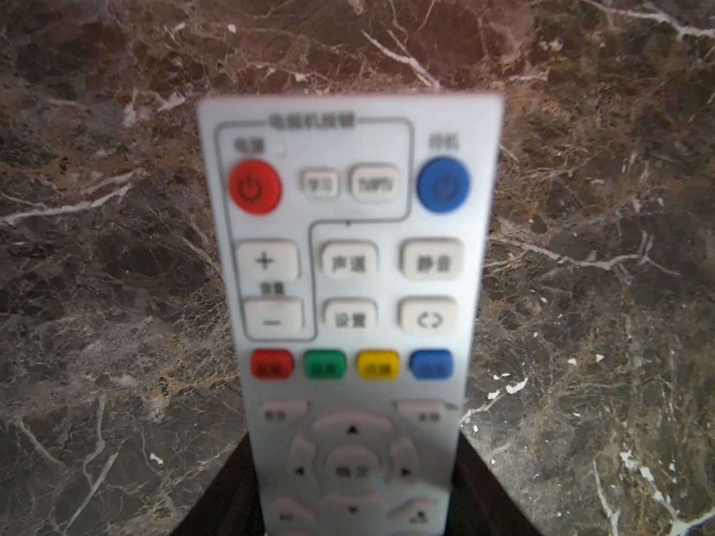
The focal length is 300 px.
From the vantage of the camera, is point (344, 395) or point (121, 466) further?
point (121, 466)

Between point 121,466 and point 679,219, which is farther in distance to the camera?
point 679,219

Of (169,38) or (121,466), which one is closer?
(121,466)

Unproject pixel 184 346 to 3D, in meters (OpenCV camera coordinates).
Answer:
(-0.116, 0.049, 0.201)

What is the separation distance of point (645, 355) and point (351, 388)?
0.34m

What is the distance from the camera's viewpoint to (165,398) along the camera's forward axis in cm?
19.7

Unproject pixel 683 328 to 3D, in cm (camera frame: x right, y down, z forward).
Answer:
(30.8, 5.3, 29.1)

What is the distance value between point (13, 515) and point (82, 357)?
0.09m

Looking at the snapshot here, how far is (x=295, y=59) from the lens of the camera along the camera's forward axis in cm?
23.4

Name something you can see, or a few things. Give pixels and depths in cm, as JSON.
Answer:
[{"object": "long white plastic remote control", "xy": [350, 259], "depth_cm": 5.3}]

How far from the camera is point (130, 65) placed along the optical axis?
208 millimetres

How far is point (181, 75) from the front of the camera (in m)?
0.21

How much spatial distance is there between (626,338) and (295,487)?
1.081 ft

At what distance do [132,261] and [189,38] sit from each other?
6.30 inches

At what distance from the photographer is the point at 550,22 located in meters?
0.29

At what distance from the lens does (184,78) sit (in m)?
0.22

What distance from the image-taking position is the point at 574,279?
0.888 ft

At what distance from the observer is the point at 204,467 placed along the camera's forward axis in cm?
19.8
